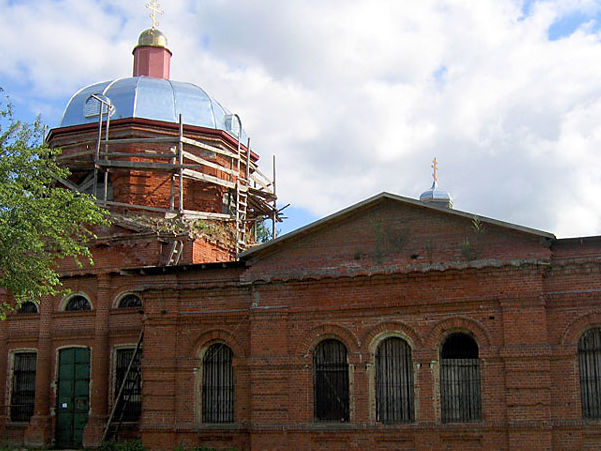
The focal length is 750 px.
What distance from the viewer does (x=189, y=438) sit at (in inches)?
679

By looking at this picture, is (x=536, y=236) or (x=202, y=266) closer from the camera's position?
(x=536, y=236)

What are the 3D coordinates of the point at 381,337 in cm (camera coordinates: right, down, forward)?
(172, 238, 1592)

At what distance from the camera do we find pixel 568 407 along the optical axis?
14.3 metres

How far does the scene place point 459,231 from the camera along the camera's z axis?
50.9ft

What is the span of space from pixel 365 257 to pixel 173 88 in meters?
11.9

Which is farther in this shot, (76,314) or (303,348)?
(76,314)

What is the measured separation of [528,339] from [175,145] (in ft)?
42.8

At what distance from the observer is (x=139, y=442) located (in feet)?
58.4

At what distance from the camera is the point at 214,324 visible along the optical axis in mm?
17568

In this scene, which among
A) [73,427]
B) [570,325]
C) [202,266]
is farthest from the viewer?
[73,427]

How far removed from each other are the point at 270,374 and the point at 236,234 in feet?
25.3

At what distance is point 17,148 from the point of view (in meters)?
15.8

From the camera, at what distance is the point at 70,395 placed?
21161 millimetres

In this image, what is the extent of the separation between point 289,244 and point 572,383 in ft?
21.5

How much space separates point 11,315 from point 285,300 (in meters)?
10.0

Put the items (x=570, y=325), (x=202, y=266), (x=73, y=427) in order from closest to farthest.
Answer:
(x=570, y=325)
(x=202, y=266)
(x=73, y=427)

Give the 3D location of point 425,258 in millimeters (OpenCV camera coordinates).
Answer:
(2607, 689, 15617)

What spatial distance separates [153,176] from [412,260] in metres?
10.3

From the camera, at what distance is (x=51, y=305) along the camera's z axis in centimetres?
2180

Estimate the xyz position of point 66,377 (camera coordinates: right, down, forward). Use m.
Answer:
(-6.57, 4.27, 21.37)

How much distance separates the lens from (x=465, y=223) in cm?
1545
